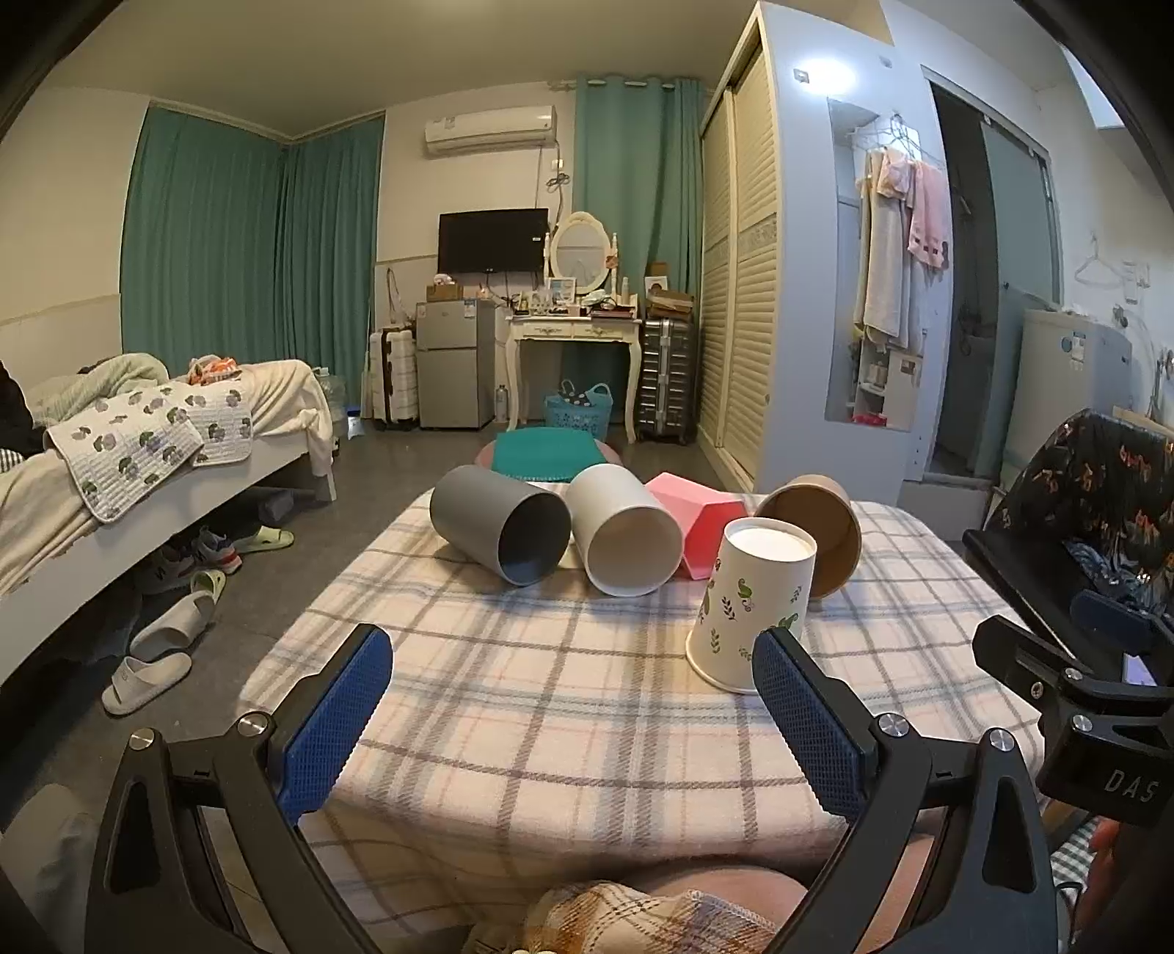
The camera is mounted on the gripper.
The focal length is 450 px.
est. length of the grey cup near column 523, row 534 (cm): 11.3
the grey cup near column 523, row 534 observed depth (cm): 36.2
sensor-to-white cup near column 760, row 584 distance (cm): 20.6
the grey cup near column 523, row 534 physical width (cm): 6.4
